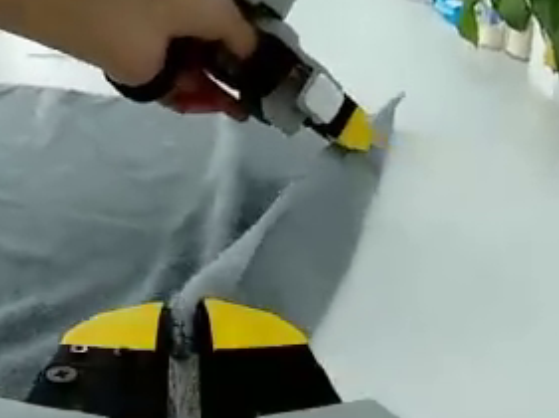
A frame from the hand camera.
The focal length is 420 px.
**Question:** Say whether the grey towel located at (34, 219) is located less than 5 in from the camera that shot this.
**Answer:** no

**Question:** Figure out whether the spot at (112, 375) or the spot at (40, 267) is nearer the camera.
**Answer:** spot at (112, 375)

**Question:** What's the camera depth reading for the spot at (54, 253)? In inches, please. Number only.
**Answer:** 9.7

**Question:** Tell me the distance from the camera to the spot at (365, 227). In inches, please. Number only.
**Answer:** 11.4

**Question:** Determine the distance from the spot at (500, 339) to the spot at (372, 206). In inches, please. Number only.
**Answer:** 5.4

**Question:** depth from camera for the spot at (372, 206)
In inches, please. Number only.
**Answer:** 12.1

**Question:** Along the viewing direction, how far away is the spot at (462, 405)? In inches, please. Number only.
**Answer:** 7.4

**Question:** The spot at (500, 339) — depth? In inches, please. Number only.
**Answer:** 8.6

